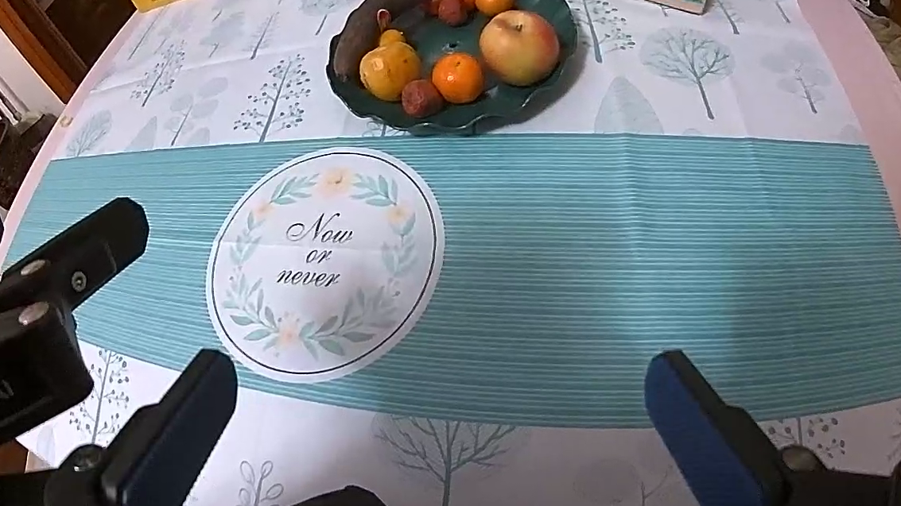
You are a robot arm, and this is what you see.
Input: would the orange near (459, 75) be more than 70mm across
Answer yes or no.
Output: no
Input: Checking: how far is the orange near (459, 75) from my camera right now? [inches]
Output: 16in
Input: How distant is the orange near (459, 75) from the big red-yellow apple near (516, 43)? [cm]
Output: 6cm
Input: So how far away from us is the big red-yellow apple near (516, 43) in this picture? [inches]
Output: 15in
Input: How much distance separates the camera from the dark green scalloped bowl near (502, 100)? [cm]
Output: 41cm
